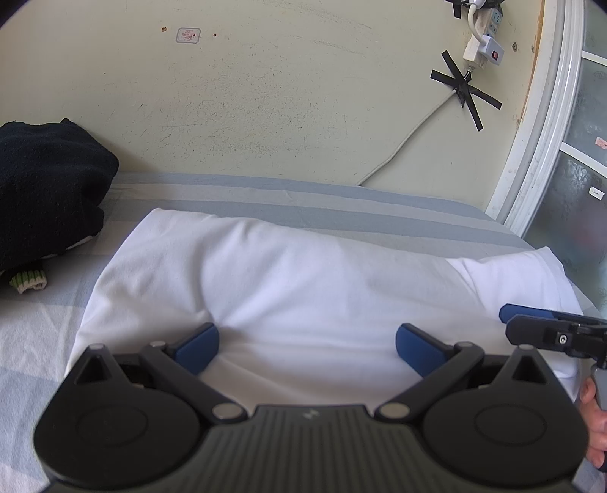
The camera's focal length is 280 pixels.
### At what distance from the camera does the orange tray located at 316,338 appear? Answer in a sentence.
I can't see the orange tray here.

### So how far is pixel 453,154 from pixel 341,115? Tell me briefly.
265 millimetres

### Next, the distance between pixel 501,237 and pixel 159,227. Tell me briefly.
About 542 millimetres apart.

